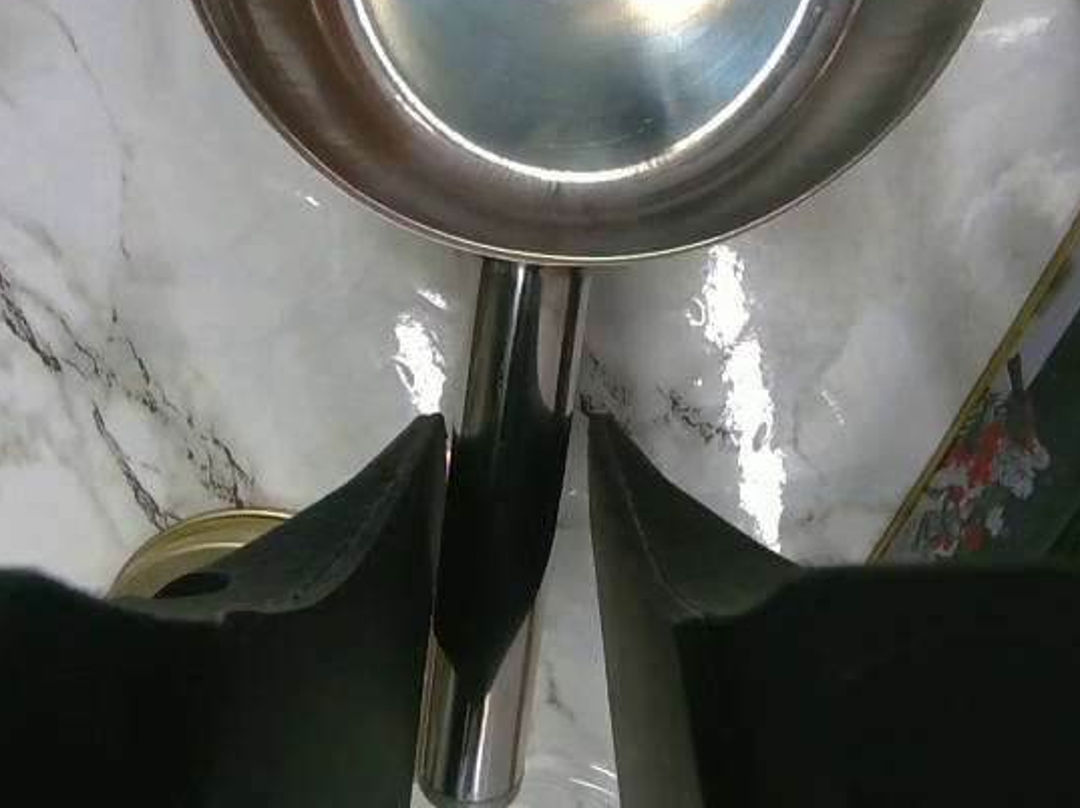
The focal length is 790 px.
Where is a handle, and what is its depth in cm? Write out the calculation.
Location: (511, 346)
Endpoints: (442, 528), (551, 543)
Size in pixels = sqrt((551 - 442)^2 + (543 - 528)^2) = 110 px
True size ≈ 2.0 cm
Distance from the camera = focal length * true size / size in pixels = 790 * 2.0 / 110 = 14.4 cm
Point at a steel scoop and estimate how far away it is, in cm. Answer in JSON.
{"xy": [582, 25], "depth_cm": 14.6}
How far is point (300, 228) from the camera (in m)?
0.160
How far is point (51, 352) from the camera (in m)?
0.170
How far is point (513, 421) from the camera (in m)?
0.135
